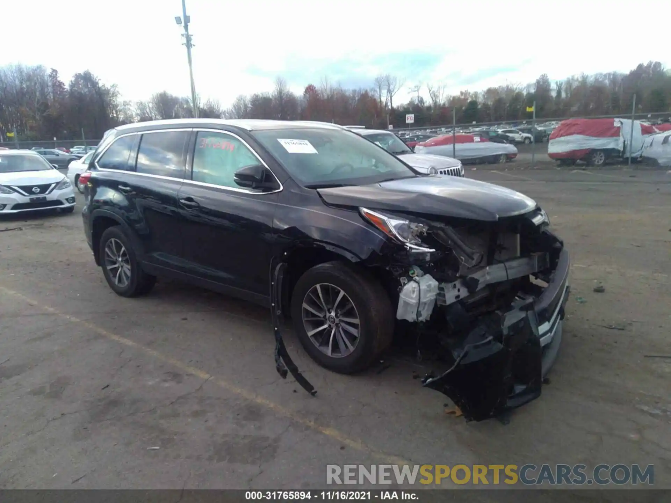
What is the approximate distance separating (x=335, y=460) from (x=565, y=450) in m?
1.34

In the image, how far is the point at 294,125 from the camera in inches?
195

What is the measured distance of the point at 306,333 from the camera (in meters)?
4.03

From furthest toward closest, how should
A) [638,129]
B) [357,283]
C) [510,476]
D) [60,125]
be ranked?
1. [60,125]
2. [638,129]
3. [357,283]
4. [510,476]

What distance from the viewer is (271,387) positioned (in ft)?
12.4

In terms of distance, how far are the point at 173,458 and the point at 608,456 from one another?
2521mm

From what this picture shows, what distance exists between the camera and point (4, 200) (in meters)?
11.3

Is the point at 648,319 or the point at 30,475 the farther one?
the point at 648,319

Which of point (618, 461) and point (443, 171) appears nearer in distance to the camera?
point (618, 461)

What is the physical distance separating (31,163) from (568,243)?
40.3 ft

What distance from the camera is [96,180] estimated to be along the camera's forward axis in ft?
19.0

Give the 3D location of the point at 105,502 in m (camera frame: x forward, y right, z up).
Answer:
(2.66, -1.20, -1.31)

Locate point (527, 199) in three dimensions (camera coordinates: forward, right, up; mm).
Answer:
(4043, 1528, 410)

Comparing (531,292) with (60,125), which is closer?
(531,292)

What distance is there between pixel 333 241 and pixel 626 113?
37.3 m

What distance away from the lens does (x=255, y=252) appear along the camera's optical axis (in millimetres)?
4246

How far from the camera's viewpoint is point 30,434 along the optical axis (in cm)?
328

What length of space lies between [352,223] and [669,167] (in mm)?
18953

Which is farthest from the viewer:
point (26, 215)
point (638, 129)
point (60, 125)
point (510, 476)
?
point (60, 125)

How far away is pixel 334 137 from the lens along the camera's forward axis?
199 inches

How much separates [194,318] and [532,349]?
3371 mm

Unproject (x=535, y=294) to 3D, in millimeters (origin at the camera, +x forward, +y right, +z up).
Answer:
(3834, 1509, -328)

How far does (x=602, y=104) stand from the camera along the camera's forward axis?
38906 millimetres
